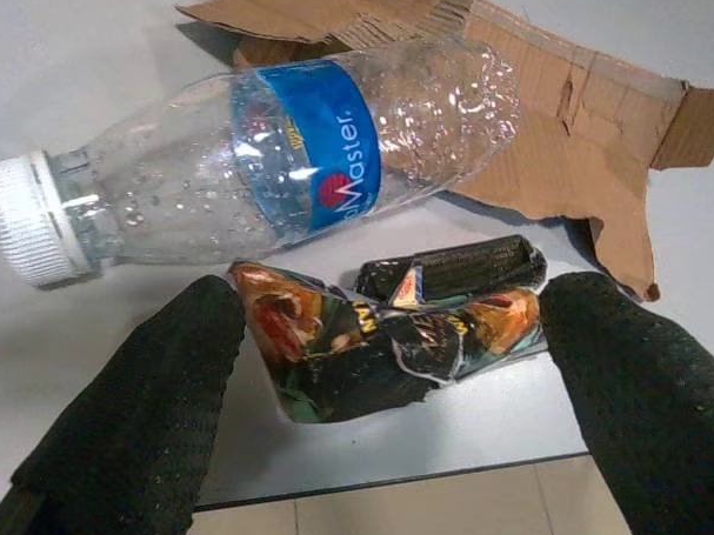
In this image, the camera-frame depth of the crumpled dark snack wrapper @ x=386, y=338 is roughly 4.5 in.
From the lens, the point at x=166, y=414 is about 2.6 in away.
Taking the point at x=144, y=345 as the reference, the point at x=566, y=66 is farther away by 8.1 in.
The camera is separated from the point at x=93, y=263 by 4.8 in.
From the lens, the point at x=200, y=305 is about 3.3 in away.
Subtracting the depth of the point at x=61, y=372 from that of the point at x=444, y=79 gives 1.5 in.
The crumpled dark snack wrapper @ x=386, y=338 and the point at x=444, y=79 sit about 3.6 in from each other.
